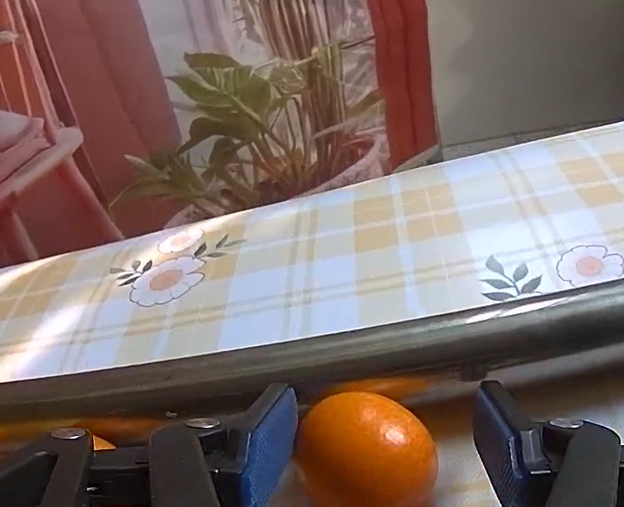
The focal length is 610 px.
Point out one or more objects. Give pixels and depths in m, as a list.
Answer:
- orange [367,456]: 0.131 m
- metal pole [411,340]: 0.177 m

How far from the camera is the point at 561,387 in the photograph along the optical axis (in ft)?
0.578

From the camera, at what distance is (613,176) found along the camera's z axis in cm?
26.5

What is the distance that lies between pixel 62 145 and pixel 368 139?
0.409 meters

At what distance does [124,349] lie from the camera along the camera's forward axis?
252mm

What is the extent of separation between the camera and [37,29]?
570mm

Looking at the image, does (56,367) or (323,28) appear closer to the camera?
(56,367)

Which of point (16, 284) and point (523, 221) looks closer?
point (523, 221)

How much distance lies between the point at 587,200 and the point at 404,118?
0.634 metres

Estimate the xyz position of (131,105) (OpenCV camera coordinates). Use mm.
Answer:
(-207, -165, 667)

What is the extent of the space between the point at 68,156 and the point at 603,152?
55.6 centimetres

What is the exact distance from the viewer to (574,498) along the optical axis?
71mm

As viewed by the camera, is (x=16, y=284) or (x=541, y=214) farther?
(x=16, y=284)

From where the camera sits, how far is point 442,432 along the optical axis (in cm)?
17.6

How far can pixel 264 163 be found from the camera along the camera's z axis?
0.775 metres

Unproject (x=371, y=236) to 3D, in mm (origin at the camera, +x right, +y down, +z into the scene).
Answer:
(26, -8, 276)

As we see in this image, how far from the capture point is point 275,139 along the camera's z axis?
76.9 centimetres

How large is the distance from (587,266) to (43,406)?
205mm
